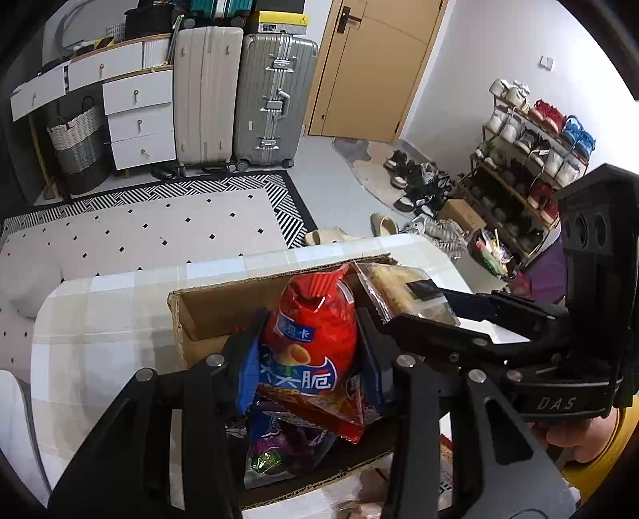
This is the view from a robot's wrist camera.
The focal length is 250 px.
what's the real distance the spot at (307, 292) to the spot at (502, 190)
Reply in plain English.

Roughly 200.0 cm in a straight line.

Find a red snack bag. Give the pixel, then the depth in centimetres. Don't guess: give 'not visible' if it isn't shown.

(312, 338), 9.4 cm

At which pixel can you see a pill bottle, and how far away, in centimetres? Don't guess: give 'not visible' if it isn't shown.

not visible

